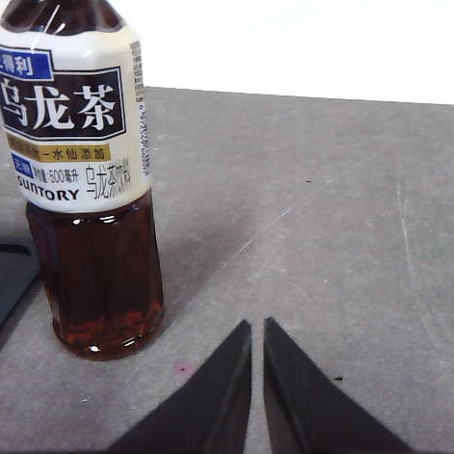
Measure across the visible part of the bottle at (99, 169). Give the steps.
Actual size ≈ 5.9 cm
Opposite edges: (20, 189), (148, 158)
Size in pixels = sqrt((148 - 20)^2 + (189 - 158)^2) = 132 px
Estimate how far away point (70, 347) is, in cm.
25.0
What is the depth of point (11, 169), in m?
0.42
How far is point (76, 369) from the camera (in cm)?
24.5
